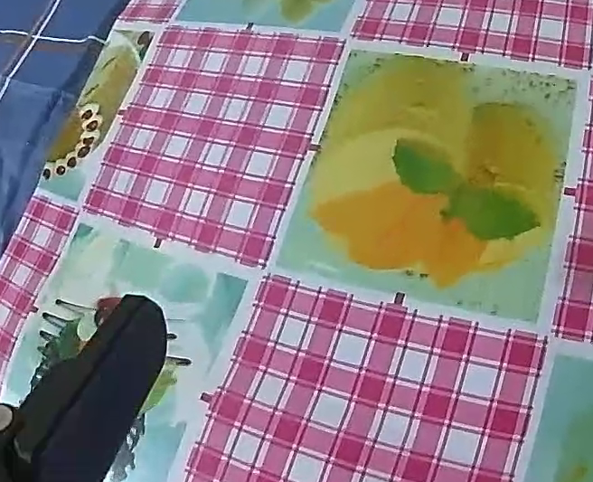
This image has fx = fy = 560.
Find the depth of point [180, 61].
305 mm.

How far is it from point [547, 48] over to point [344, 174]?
113 mm.

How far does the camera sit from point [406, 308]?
217 mm.

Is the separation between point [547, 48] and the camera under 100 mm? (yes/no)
No.

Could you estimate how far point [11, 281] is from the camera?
296 mm.

